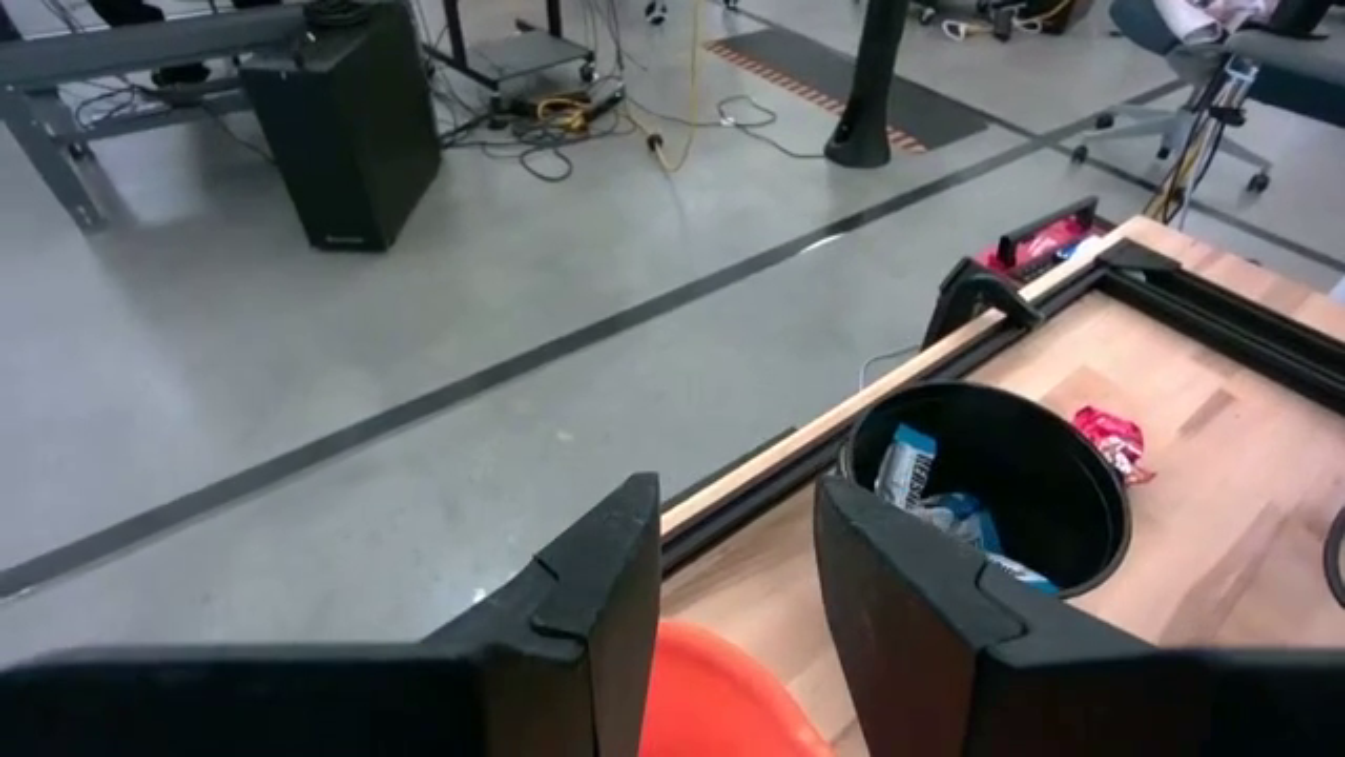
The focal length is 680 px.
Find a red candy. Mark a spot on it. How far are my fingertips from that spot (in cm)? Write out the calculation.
Where the fingertips would meet: pixel (741, 504), depth ≈ 11.0 cm
Red candy: pixel (1114, 434), depth ≈ 51.5 cm
Ahead = object depth − fingertip depth = 51.5 − 11.0 = 40.5 cm
Right of the fingertips ≈ 32.3 cm
Down from the fingertips ≈ 1.8 cm
Distance = √(ahead² + right² + down²) = √(40.5² + 32.3² + 1.8²) = 51.8 cm
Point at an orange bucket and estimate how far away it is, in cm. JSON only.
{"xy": [721, 711], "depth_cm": 27.8}
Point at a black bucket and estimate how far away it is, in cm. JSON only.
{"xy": [1016, 459], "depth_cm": 42.3}
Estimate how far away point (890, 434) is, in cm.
42.2
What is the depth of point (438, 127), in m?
2.688
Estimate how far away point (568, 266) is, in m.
2.112
